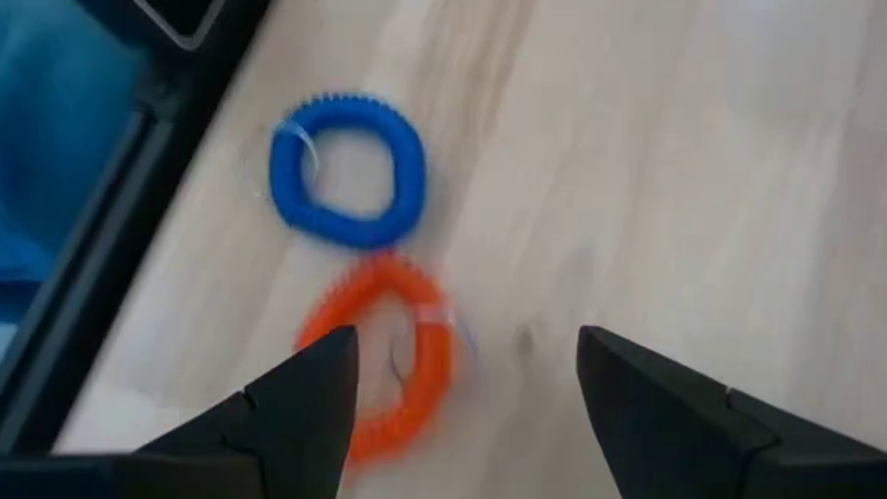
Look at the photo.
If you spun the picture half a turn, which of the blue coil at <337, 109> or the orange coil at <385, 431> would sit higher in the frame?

the orange coil

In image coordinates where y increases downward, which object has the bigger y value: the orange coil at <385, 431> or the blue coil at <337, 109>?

the orange coil

